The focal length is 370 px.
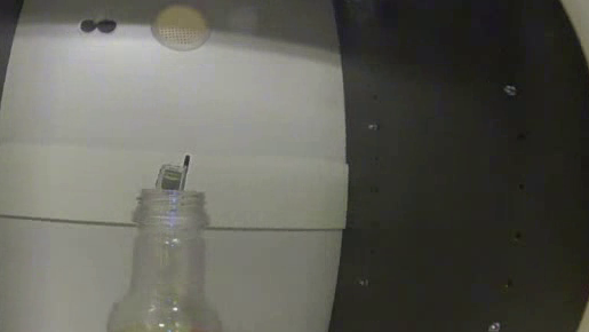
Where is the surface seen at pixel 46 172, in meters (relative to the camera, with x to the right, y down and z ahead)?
(-0.216, 0.004, 0.268)

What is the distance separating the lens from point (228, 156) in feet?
1.103

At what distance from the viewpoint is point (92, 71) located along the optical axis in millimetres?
296

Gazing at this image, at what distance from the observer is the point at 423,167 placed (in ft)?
0.920

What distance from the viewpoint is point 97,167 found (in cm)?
28.7

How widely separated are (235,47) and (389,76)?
15.7cm

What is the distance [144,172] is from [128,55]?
13.3cm

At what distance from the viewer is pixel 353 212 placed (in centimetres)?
36.6

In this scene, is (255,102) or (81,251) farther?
(255,102)

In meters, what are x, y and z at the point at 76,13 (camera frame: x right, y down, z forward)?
(-0.208, -0.187, 0.297)

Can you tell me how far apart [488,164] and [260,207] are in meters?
0.211

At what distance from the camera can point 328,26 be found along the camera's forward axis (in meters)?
0.408

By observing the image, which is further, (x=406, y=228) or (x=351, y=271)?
(x=351, y=271)

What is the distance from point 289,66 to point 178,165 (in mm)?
167

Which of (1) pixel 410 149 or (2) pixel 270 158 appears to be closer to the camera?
(1) pixel 410 149

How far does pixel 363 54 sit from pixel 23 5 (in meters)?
0.364

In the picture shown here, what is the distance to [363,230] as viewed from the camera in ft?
1.141

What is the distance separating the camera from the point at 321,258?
368 mm

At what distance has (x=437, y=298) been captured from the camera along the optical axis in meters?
0.242

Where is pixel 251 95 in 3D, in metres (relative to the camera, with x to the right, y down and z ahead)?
(-0.040, -0.079, 0.354)

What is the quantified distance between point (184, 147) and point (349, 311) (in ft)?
0.804
